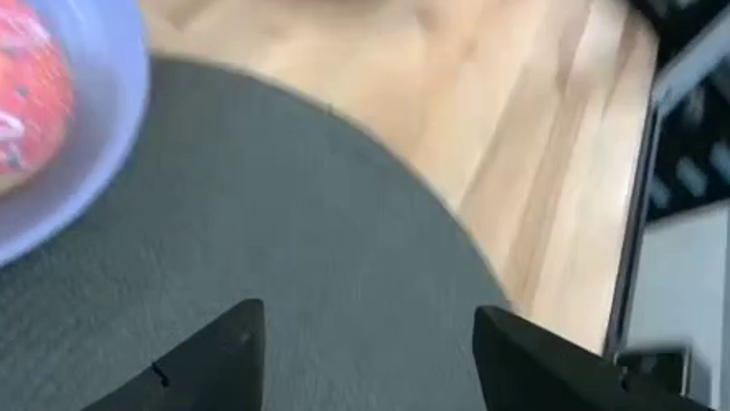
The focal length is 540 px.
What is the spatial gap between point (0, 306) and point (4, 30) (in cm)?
9.6

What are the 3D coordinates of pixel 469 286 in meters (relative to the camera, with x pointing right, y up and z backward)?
(0.064, -0.051, -0.335)

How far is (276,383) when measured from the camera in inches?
9.34

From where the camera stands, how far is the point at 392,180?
0.323 m

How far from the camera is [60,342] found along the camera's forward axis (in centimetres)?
18.9

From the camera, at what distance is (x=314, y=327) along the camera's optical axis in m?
0.258

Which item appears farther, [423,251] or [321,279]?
[423,251]

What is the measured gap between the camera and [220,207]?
0.247m

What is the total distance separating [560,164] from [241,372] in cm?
41.9

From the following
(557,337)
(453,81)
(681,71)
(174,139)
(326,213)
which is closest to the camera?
(557,337)

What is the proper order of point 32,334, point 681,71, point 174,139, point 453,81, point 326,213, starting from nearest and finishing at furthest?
point 32,334
point 174,139
point 326,213
point 453,81
point 681,71

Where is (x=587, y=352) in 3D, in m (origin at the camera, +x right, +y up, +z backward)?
(0.035, -0.023, -0.085)

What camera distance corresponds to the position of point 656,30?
66.2cm

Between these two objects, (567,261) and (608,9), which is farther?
(608,9)

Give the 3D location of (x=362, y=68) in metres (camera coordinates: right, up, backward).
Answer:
(-0.002, 0.085, -0.338)

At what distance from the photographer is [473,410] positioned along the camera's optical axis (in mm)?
305

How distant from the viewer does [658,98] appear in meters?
0.625

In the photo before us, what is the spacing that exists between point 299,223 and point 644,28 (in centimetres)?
59.3

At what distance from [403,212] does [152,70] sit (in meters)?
0.158

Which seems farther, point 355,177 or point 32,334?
point 355,177

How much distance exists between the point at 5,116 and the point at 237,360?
146mm

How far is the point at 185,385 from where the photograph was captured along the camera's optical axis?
0.066m

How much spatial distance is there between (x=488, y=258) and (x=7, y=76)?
0.283 meters
